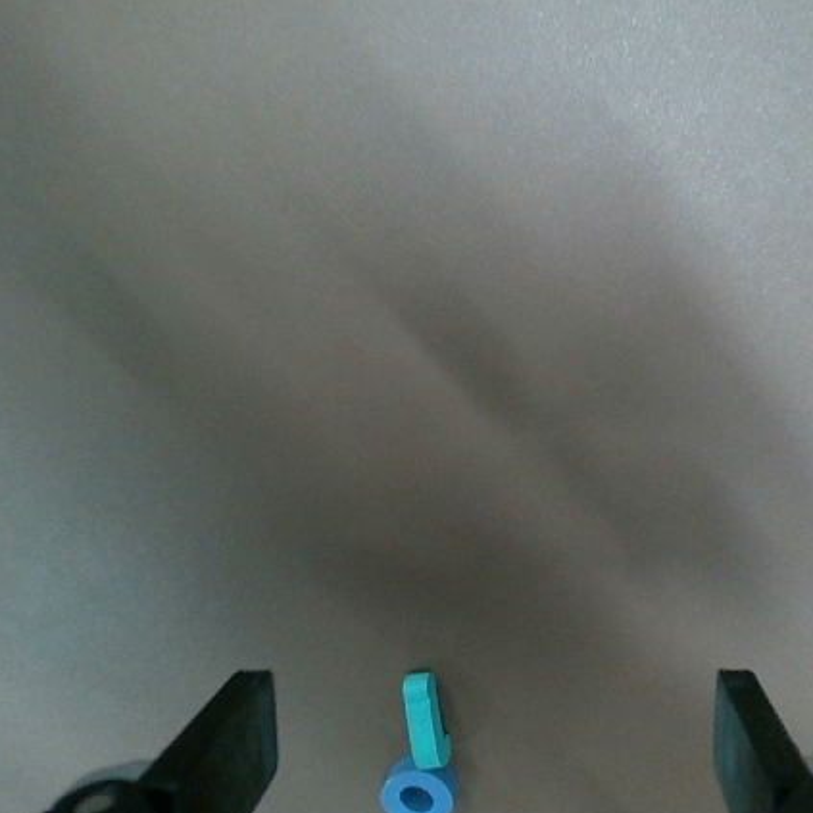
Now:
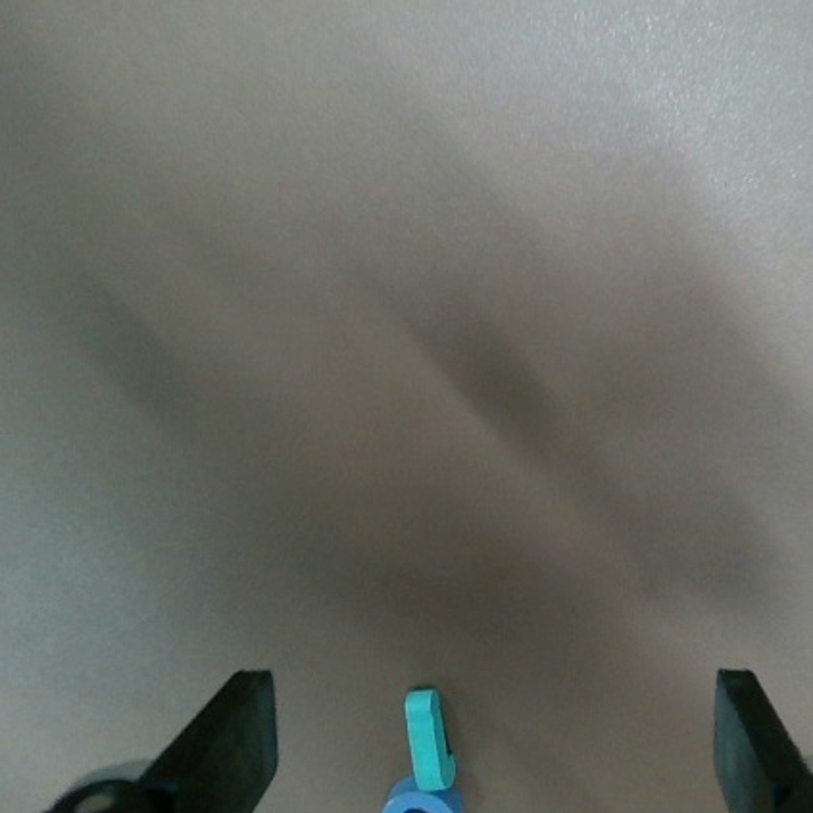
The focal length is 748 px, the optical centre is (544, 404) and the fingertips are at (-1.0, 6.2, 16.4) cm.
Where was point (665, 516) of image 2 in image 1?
[648, 504]
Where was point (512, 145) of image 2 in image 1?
[500, 159]
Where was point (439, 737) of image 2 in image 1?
[435, 717]
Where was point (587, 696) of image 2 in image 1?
[577, 678]
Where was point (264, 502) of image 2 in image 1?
[268, 493]
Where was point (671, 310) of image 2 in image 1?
[650, 312]
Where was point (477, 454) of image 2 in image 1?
[470, 446]
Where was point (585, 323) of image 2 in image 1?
[570, 325]
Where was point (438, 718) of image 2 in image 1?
[434, 700]
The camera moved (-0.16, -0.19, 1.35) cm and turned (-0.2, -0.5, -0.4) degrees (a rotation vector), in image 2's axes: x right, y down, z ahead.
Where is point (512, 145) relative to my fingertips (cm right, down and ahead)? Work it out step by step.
Match in image 1: (500, 159)
Lens distortion: small
With the camera's turn undone = (500, 159) rotated by (0.2, 0.5, 0.4) degrees = (508, 156)
Shift in y = 156 - 145 = 11 px
Pixels from centre = 156 - 404 = -248 px
Depth = (focal length * move down - pixels from centre * move ahead) / shift = (748 * (-0.19) - (-248) * 1.35) / 11 = (-142.12 - (-334.8)) / 11 = 192.68 / 11 = 17.5 cm
Right of the camera = (x - centre x) * depth / focal length = (512 - 544) * 17.5 / 748 = -0.7 cm
Down from the camera = (y - centre y) * depth / focal length = (145 - 404) * 17.5 / 748 = -6.1 cm
From the fingertips = (right, down, depth) - fingertips = (-0.7, -6.1, 17.5) - (-1.0, 6.2, 16.4) = (0.3, -12.3, 1.1) cm
If I closed now, would that point be between the fingertips? no
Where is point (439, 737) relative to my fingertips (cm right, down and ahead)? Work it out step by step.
Match in image 1: (435, 717)
Lens distortion: small
With the camera's turn undone = (435, 717) rotated by (0.2, 0.5, 0.4) degrees = (440, 713)
Shift in y = 713 - 737 = -24 px
Pixels from centre = 713 - 404 = 309 px
Depth = (focal length * move down - pixels from centre * move ahead) / shift = (748 * (-0.19) - 309 * 1.35) / (-24) = (-142.12 - 417.15) / (-24) = -559.27 / (-24) = 23.3 cm
Right of the camera = (x - centre x) * depth / focal length = (439 - 544) * 23.3 / 748 = -3.3 cm
Down from the camera = (y - centre y) * depth / focal length = (737 - 404) * 23.3 / 748 = 10.4 cm
From the fingertips = (right, down, depth) - fingertips = (-3.3, 10.4, 23.3) - (-1.0, 6.2, 16.4) = (-2.3, 4.2, 6.9) cm
If I closed now, would that point be between the fingertips? no
